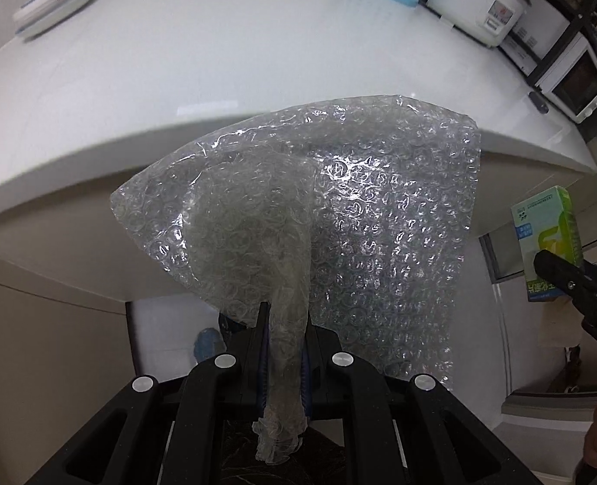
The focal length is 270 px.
[request] Depth estimate for the bubble wrap at pixel (327, 223), please.
[reply] 12.9 cm.
[request] How much is the distance from pixel (332, 141) to pixel (418, 143)?
[reply] 5.5 cm.
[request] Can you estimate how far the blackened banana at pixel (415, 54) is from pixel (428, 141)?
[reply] Blackened banana not visible.
[request] ok so the counter at pixel (241, 72) and pixel (365, 444), which one is further away from the camera in this shot
[reply] The counter at pixel (241, 72).
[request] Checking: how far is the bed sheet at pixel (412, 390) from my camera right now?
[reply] Not in this picture.
